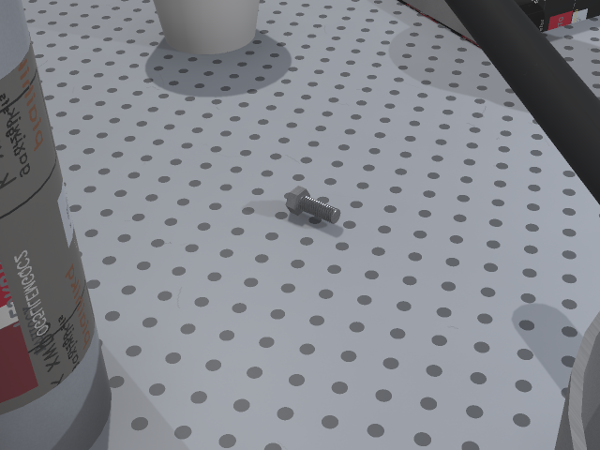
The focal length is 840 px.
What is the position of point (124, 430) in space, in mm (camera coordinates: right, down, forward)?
(-66, 78, 316)

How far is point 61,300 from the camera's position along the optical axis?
0.888 feet

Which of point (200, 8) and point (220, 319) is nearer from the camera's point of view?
point (220, 319)

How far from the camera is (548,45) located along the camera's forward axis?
12.42 inches

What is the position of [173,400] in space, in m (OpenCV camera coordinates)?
(-0.049, 0.069, 0.327)

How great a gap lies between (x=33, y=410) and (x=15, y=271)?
0.186ft

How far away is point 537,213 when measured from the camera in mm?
421

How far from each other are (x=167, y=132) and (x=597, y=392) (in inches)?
12.25

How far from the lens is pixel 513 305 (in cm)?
36.7

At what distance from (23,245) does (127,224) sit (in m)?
0.173

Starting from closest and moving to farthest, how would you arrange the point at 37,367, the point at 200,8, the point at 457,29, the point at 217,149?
1. the point at 37,367
2. the point at 217,149
3. the point at 200,8
4. the point at 457,29

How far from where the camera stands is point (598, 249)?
39.7 centimetres

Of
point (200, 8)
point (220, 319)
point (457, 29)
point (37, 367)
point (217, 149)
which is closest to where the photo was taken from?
point (37, 367)

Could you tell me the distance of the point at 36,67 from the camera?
0.244 m

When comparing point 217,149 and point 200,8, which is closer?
point 217,149

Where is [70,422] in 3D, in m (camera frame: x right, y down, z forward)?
(-0.081, 0.069, 0.294)

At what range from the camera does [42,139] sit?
247 mm

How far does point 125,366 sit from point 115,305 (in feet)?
0.126

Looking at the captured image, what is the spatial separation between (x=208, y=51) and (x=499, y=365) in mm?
323

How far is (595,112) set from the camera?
0.946ft

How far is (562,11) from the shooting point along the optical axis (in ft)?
1.935

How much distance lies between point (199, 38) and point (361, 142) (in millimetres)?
155

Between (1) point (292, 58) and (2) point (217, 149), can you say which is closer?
(2) point (217, 149)
